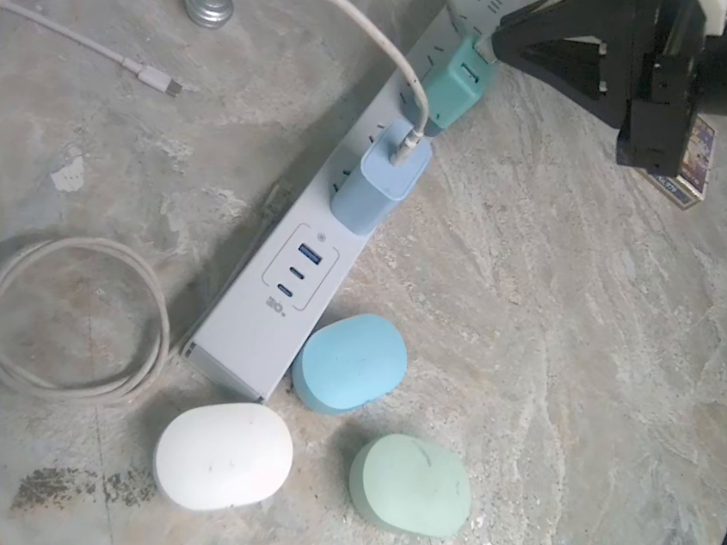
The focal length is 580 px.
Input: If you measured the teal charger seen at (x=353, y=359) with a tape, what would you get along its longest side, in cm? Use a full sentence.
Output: From one end to the other, the teal charger seen at (x=353, y=359) is roughly 6.1cm.
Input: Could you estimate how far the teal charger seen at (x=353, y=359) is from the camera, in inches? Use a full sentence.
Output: Seen from the camera, the teal charger seen at (x=353, y=359) lies at a depth of 11.3in.
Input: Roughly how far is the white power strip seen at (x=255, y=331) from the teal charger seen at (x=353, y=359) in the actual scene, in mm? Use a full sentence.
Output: Between the white power strip seen at (x=255, y=331) and the teal charger seen at (x=353, y=359), the distance is 52mm.
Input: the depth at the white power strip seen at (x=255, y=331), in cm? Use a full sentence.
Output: The camera sees the white power strip seen at (x=255, y=331) at a depth of 26.7cm.
